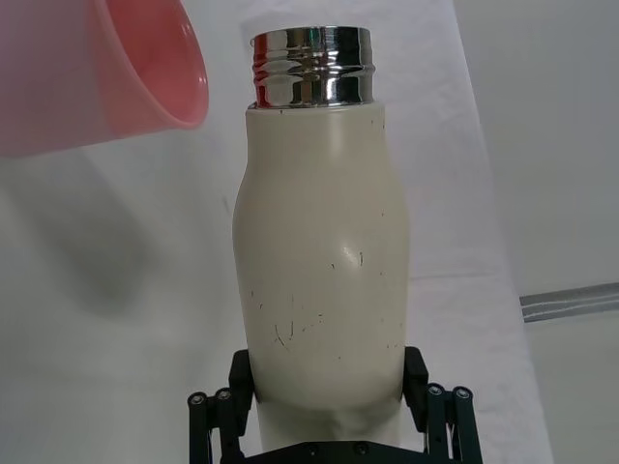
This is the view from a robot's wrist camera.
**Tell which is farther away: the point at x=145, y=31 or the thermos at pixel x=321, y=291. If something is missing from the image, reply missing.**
point at x=145, y=31

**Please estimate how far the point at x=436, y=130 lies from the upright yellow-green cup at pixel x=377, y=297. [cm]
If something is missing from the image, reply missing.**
missing

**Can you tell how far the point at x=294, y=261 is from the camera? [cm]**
12.0

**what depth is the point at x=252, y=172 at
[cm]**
12.3

